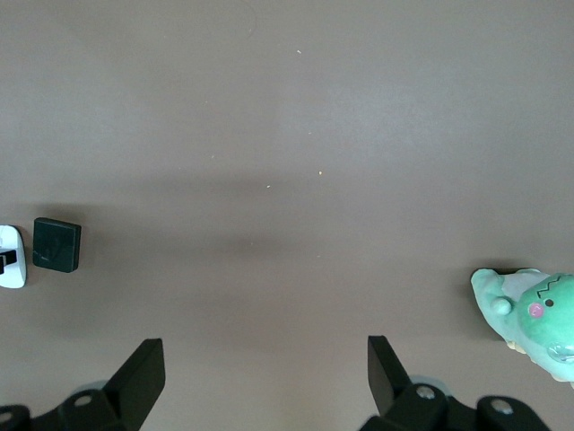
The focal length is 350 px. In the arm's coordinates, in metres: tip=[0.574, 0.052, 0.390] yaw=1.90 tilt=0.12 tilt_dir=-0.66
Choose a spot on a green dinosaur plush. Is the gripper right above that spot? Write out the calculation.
Green dinosaur plush: at (526, 304)
Where the gripper would land: (305, 209)
Error right in the image ≈ 0.274 m
Error up in the image ≈ -0.097 m
Image right, in the arm's axes = (cos(yaw), sin(yaw)) = (cos(1.90), sin(1.90)) = (-0.323, 0.946)
Image up, in the arm's axes = (-sin(yaw), cos(yaw)) = (-0.946, -0.323)
Move = error right · image right + error up · image up = 0.274 · (-0.323, 0.946) + (-0.097) · (-0.946, -0.323) = (0.003, 0.291) m
Target = tip + move = (0.574, 0.052) + (0.003, 0.291) = (0.577, 0.343) m
Distance to move = √(0.003² + 0.291²) = 0.291 m
Lined up (within 0.02 m)? 0.291 ≥ 0.02, so no
